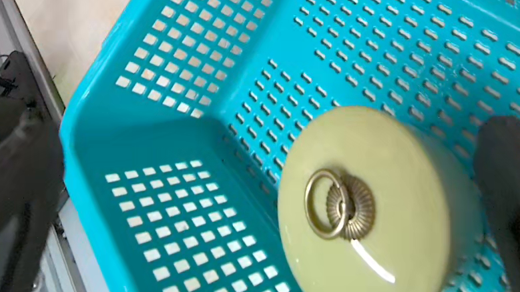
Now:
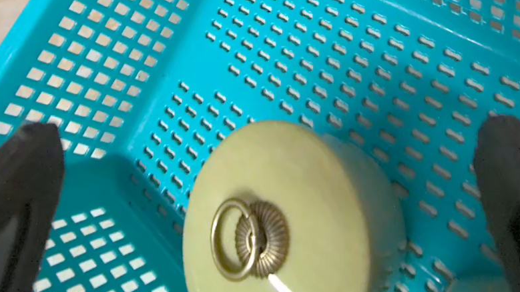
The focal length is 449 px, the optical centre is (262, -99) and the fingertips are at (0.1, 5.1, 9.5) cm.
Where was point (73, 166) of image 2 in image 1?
[176, 121]
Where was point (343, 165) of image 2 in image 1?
[426, 155]
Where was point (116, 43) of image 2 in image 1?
[216, 19]
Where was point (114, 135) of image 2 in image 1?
[210, 99]
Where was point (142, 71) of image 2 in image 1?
[236, 45]
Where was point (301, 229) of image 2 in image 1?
[385, 205]
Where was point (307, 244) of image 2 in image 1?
[391, 219]
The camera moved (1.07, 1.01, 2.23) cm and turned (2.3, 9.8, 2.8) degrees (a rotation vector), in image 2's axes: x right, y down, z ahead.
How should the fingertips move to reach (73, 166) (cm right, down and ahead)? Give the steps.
Same point in image 1: (176, 121)
Lens distortion: small
With the camera's turn undone = (176, 121) rotated by (-2.3, -9.8, -2.8) degrees = (102, 161)
Disparity in x = 102 - 73 = 29 px
Pixels from centre = 102 - 262 = -160 px
Depth = (focal length × move right - pixels from centre × move ahead) / disparity = (449 × 1.07 - (-160) × 2.23) / 29 = (480.43 - (-356.8)) / 29 = 837.23 / 29 = 28.9 cm
Right of the camera ≈ -12.2 cm
Down from the camera ≈ 16.0 cm
Offset = (right, down, depth) - fingertips = (-12.2, 16.0, 28.9) - (0.1, 5.1, 9.5) = (-12.3, 10.9, 19.4) cm
Would closing now pinch that exact spot? no
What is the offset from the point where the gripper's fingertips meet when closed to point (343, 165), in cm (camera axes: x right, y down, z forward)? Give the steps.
Same point in image 1: (426, 155)
Lens distortion: small
With the camera's turn undone = (426, 155) rotated by (-2.3, -9.8, -2.8) degrees = (358, 160)
Disparity in x = 358 - 343 = 15 px
Pixels from centre = 358 - 262 = 96 px
Depth = (focal length × move right - pixels from centre × move ahead) / disparity = (449 × 1.07 - 96 × 2.23) / 15 = (480.43 - 214.08) / 15 = 266.35 / 15 = 17.8 cm
Right of the camera ≈ 3.2 cm
Down from the camera ≈ 9.8 cm
Offset = (right, down, depth) - fingertips = (3.2, 9.8, 17.8) - (0.1, 5.1, 9.5) = (3.1, 4.7, 8.3) cm
Would closing now pinch that exact spot? no
